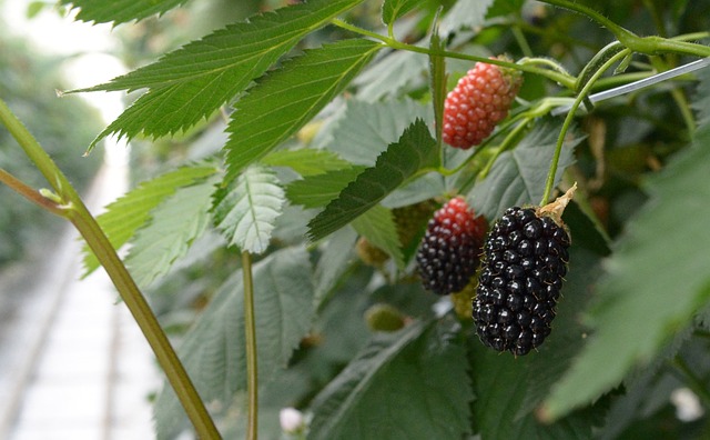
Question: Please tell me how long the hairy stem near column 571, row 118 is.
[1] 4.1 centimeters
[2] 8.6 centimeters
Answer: [1]

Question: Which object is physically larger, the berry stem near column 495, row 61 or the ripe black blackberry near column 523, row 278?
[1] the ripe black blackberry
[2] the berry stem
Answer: [2]

